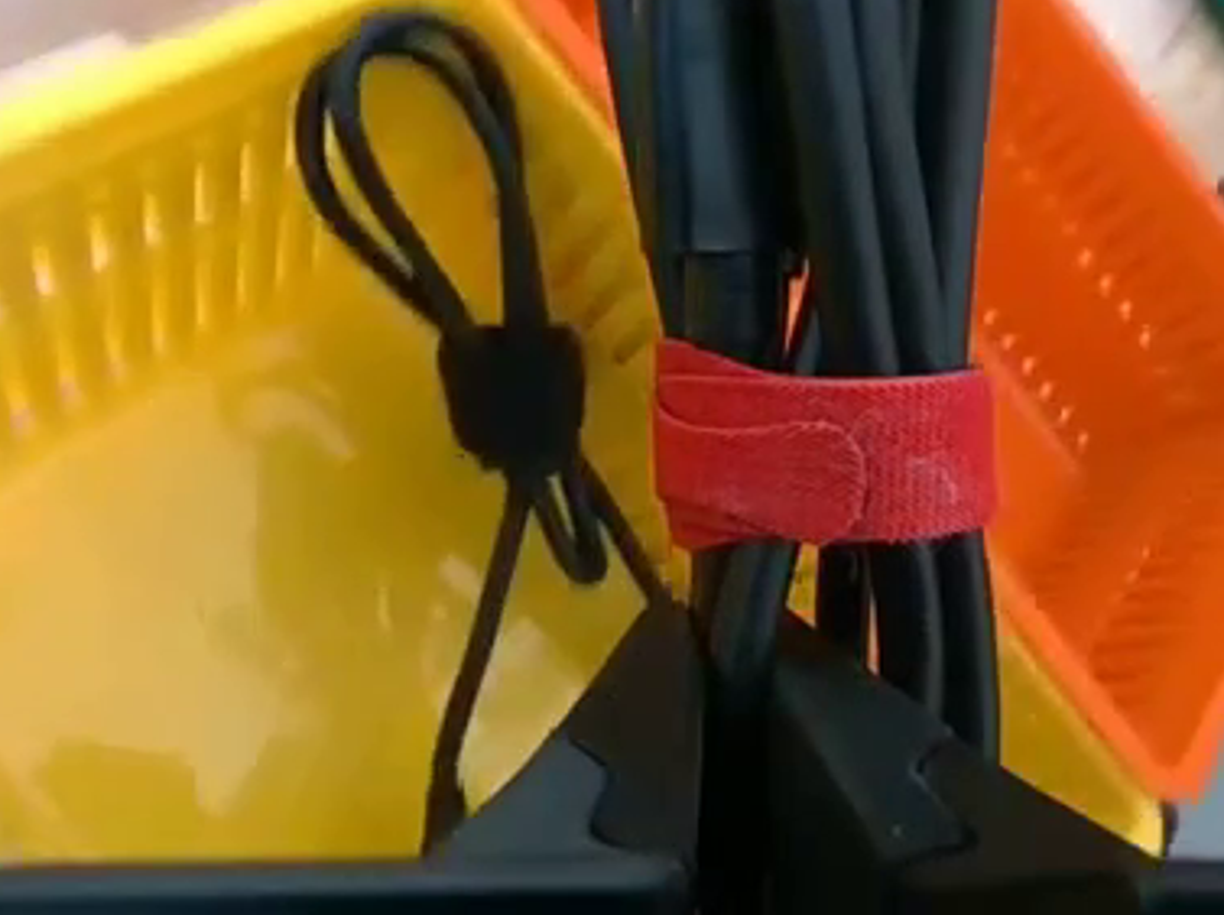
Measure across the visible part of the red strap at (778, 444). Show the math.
Physical size ≈ 2.9 cm
Edges: (657, 444), (995, 444)
Apparent size = 995 - 657 = 338 px
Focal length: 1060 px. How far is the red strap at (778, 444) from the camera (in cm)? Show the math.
Distance from the camera = focal length × physical size / apparent size = 1060 × 2.9 / 338 = 9.1 cm
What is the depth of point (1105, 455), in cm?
23.7
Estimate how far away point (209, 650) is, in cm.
15.5
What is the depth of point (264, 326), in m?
0.169
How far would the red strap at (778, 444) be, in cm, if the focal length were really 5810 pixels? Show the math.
Distance from the camera = focal length × physical size / apparent size = 5810 × 2.9 / 338 = 49.8 cm
